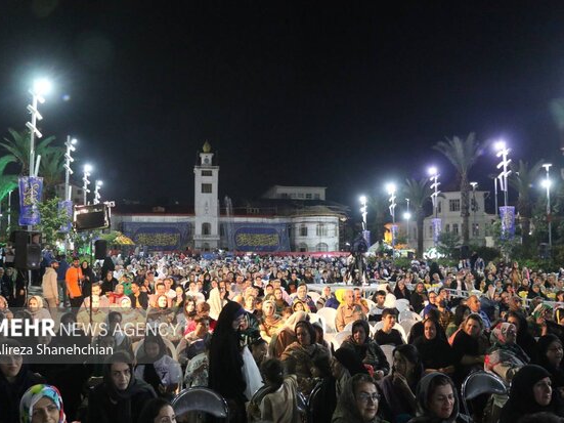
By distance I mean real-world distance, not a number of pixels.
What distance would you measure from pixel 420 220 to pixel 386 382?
1841 inches

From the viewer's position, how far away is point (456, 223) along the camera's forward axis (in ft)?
234

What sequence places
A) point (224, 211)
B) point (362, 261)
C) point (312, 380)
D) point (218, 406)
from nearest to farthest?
point (218, 406), point (312, 380), point (362, 261), point (224, 211)

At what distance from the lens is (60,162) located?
39431 millimetres

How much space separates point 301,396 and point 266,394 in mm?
398

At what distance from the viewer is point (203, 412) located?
14.4 feet

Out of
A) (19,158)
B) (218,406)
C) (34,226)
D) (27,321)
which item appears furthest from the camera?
(19,158)

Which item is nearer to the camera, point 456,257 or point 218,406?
point 218,406

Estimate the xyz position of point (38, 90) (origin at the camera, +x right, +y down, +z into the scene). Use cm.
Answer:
(-811, -402, 1803)

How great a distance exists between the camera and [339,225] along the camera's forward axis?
253 feet

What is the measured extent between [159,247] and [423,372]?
6901 centimetres

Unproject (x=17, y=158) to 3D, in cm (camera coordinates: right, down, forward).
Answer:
(-1573, -317, 3225)

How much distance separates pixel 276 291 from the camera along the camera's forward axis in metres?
10.8

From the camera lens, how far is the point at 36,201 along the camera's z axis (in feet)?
61.5

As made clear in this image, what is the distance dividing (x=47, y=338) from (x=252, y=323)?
98.5 inches

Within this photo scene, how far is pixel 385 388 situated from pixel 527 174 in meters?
41.6

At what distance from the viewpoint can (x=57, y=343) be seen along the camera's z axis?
6199 millimetres

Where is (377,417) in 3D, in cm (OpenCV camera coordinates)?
(71, 152, 404)

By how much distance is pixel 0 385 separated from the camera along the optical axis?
422 centimetres

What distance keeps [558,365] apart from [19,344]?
17.0 ft

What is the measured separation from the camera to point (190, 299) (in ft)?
29.5

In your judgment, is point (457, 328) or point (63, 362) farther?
point (457, 328)

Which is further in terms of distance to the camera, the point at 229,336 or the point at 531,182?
the point at 531,182
